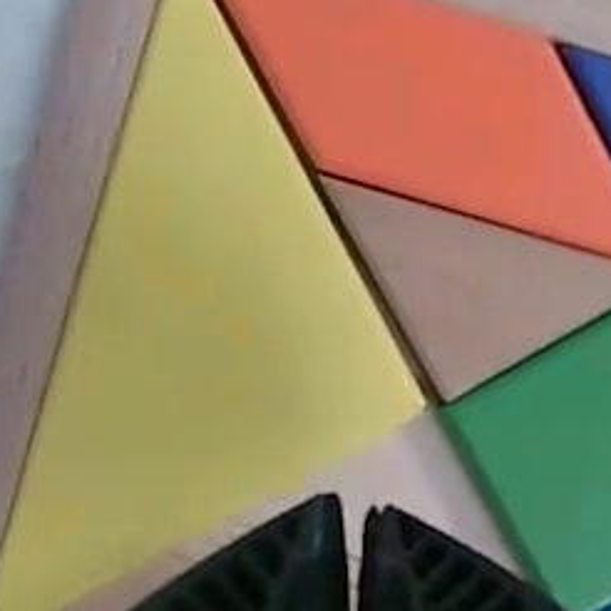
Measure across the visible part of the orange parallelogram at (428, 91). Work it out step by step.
Actual size ≈ 2.6 cm
Endpoints: (394, 194), (456, 8)
Apparent size = sqrt((456 - 394)^2 + (194 - 8)^2) = 196 px
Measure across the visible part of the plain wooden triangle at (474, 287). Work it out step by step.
Actual size ≈ 2.4 cm
Endpoints: (444, 394), (492, 227)
Apparent size = sqrt((492 - 444)^2 + (394 - 227)^2) = 174 px
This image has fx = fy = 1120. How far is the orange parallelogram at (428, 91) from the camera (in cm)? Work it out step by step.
Distance = focal length * actual size / apparent size = 1120 * 2.6 / 196 = 14.9 cm
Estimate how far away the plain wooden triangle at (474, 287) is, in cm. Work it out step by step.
Distance = focal length * actual size / apparent size = 1120 * 2.4 / 174 = 15.4 cm
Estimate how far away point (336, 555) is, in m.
0.126
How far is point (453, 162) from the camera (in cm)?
15.3
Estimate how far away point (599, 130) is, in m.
0.155
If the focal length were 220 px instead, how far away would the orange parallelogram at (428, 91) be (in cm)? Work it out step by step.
Distance = focal length * actual size / apparent size = 220 * 2.6 / 196 = 2.9 cm
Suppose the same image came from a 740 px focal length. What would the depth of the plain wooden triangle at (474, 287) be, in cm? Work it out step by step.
Distance = focal length * actual size / apparent size = 740 * 2.4 / 174 = 10.2 cm
